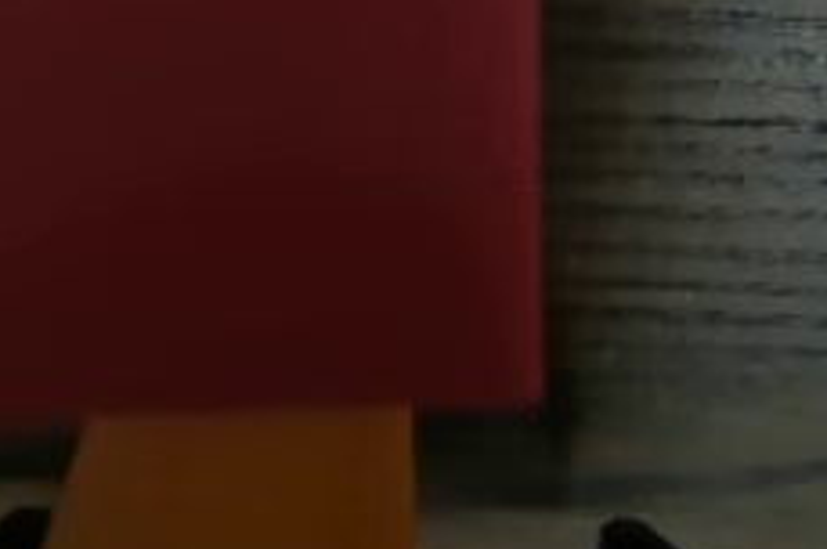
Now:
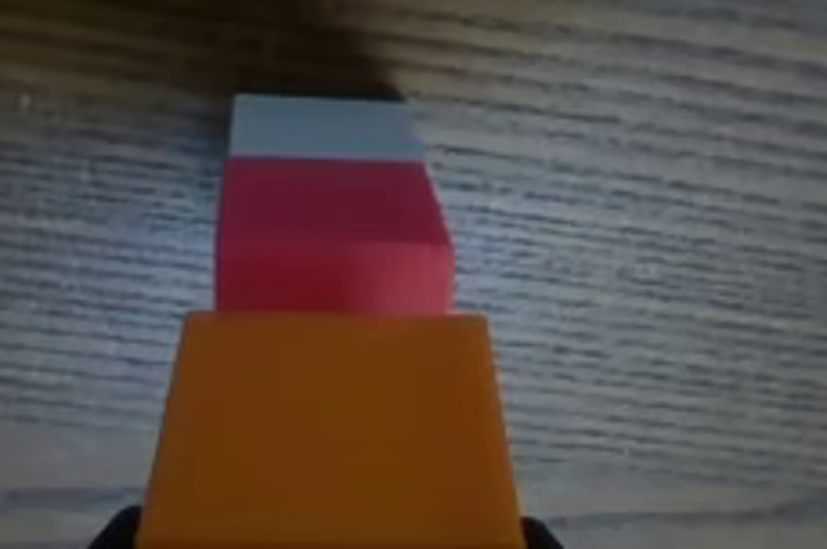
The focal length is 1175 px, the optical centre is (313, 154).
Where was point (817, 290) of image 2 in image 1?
out of view
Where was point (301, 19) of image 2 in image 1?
out of view
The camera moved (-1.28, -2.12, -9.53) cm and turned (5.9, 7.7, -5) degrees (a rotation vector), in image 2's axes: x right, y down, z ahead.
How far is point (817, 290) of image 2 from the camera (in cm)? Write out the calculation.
Match in image 1: out of view, so can't triangulate
Estimated depth ~ 18.9 cm
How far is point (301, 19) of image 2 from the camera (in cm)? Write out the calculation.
Match in image 1: out of view, so can't triangulate
Estimated depth ~ 17.0 cm
